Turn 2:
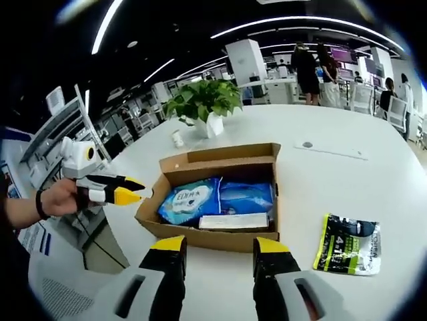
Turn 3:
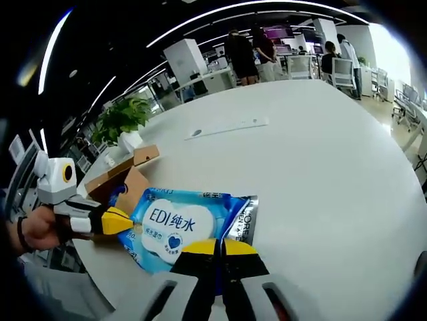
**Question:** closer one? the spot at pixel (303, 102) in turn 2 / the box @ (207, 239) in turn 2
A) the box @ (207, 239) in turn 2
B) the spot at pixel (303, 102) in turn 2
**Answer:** A

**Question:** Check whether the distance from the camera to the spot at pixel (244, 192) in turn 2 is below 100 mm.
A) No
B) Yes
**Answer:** A

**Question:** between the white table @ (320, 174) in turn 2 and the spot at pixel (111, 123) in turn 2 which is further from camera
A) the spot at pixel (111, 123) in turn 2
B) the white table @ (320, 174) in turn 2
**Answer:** A

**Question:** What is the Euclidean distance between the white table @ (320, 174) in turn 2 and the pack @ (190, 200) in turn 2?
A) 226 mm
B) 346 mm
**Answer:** B

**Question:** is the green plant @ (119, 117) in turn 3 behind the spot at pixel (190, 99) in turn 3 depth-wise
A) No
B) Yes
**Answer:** A

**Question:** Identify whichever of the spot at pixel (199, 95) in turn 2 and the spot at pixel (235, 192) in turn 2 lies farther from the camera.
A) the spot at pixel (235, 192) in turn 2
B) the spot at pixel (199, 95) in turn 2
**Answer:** B

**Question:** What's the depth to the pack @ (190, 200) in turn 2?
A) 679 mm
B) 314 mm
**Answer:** B

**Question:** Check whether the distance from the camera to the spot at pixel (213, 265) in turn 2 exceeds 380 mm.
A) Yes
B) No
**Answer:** B

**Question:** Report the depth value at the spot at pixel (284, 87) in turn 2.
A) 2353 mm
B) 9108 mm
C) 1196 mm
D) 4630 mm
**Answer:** A

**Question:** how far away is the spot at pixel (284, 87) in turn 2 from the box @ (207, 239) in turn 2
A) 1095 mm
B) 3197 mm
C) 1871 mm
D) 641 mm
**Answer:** B

